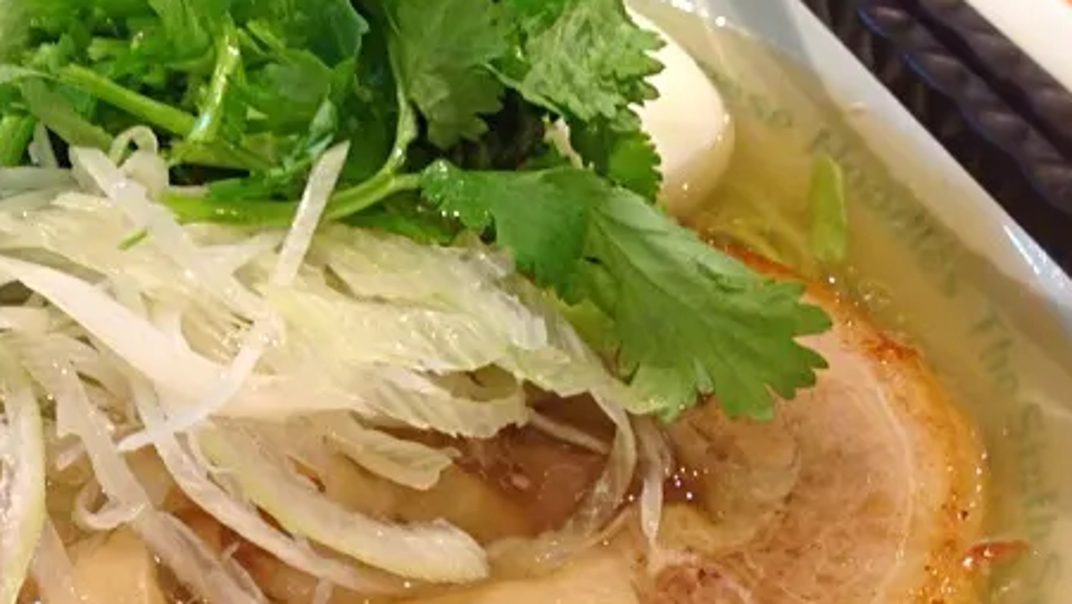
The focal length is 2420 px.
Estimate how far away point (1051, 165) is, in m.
0.270
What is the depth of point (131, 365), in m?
0.272
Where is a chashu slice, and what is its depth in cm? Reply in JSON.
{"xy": [783, 581], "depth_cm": 28.6}
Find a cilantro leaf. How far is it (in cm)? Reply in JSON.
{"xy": [695, 312], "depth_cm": 26.8}
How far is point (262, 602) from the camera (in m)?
0.275
